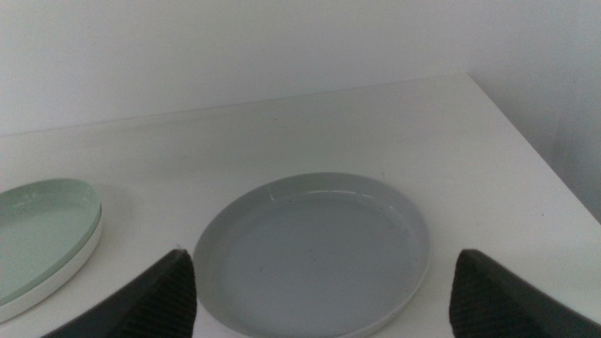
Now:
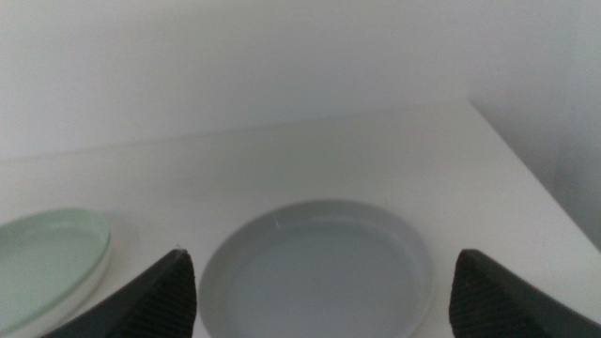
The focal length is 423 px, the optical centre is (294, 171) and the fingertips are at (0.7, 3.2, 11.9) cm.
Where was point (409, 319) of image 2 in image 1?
[404, 290]
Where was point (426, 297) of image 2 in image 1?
[422, 268]
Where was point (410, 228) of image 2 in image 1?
[408, 200]
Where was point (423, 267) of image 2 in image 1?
[420, 238]
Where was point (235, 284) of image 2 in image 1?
[229, 257]
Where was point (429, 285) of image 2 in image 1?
[426, 257]
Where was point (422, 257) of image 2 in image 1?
[419, 229]
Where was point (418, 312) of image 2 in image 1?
[414, 283]
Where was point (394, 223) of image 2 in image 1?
[391, 196]
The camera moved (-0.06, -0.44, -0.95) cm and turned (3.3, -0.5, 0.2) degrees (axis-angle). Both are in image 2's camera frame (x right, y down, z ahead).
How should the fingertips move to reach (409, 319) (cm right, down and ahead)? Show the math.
Match in image 1: (404, 290)
Lens distortion: small
Corrected for the turn = (404, 290) rotated by (-3.3, 0.5, -0.2) degrees = (410, 317)
Disparity in y = 317 - 319 = -2 px, too small to triangulate
Depth ≈ 29.9 cm
Right of the camera = (x - centre x) * depth / focal length = (409 - 294) * 29.9 / 423 = 8.1 cm
Down from the camera = (y - centre y) * depth / focal length = (319 - 171) * 29.9 / 423 = 10.5 cm
From the fingertips = (right, down, depth) - fingertips = (8.1, 10.5, 29.9) - (0.7, 3.2, 11.9) = (7.4, 7.3, 18.0) cm
Between the fingers? no
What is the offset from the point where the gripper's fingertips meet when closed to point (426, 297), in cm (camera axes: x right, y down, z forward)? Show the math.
Match in image 1: (422, 268)
Lens distortion: small
Corrected for the turn = (422, 268) rotated by (-3.3, 0.5, -0.2) degrees = (428, 294)
Disparity in y = 294 - 297 = -3 px, too small to triangulate
Depth ≈ 30.5 cm
Right of the camera = (x - centre x) * depth / focal length = (426 - 294) * 30.5 / 423 = 9.5 cm
Down from the camera = (y - centre y) * depth / focal length = (297 - 171) * 30.5 / 423 = 9.1 cm
From the fingertips = (right, down, depth) - fingertips = (9.5, 9.1, 30.5) - (0.7, 3.2, 11.9) = (8.8, 5.9, 18.6) cm
Between the fingers? no
